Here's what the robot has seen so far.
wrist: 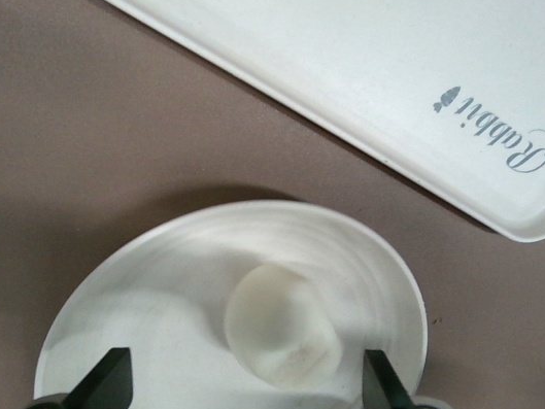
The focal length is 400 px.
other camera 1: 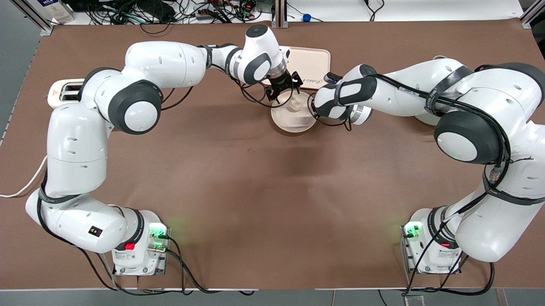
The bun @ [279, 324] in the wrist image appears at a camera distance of 7.4 inches.
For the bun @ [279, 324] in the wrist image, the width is 2.0 inches.
